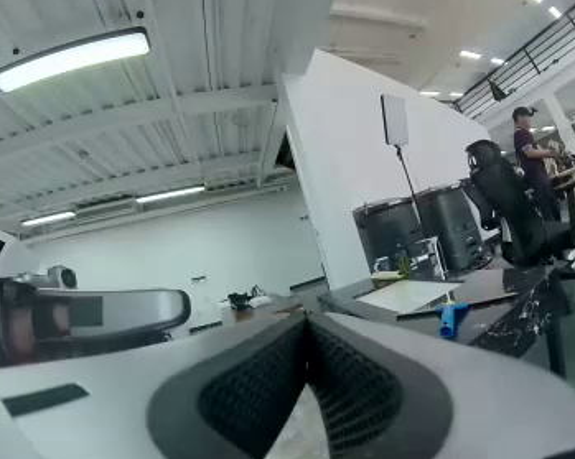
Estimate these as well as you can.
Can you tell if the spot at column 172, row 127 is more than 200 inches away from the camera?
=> No.
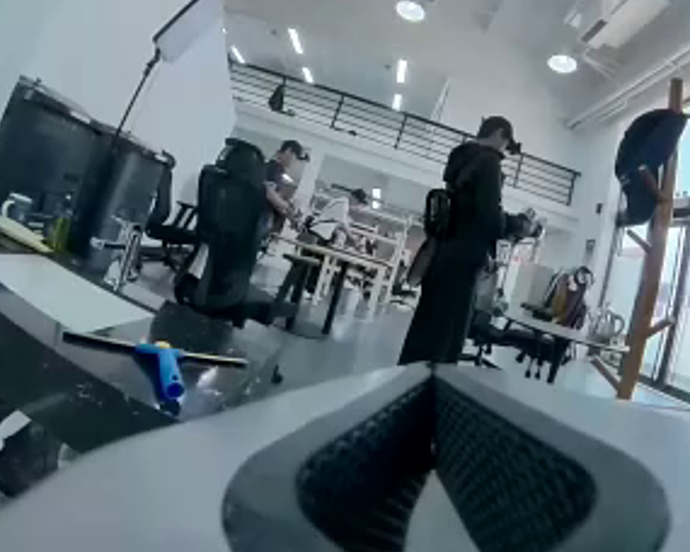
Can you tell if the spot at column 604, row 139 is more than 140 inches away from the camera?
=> Yes.
